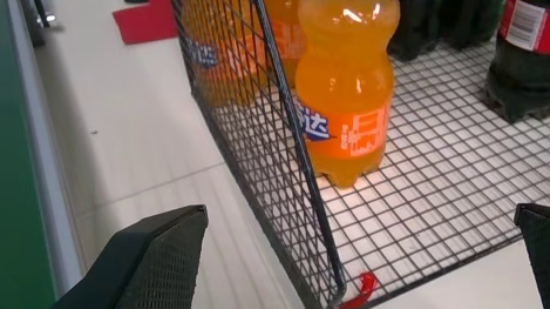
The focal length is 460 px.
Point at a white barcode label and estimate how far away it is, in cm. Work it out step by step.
Location: (527, 19)
Opposite edges: (519, 46), (530, 5)
Size in the image = sqrt((530 - 519)^2 + (46 - 5)^2) = 42 px
Physical size ≈ 2.8 cm
Depth = focal length * physical size / size in the image = 460 * 2.8 / 42 = 30.7 cm
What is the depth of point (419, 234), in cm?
28.5
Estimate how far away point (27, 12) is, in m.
0.436
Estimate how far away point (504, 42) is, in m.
0.335
